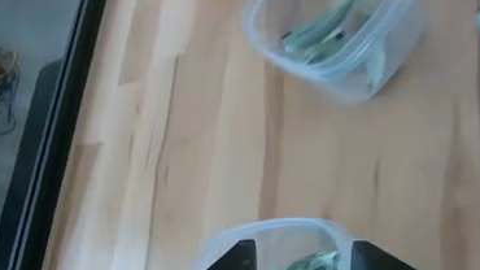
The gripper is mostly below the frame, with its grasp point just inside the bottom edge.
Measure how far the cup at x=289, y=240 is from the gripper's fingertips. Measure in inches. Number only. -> 5
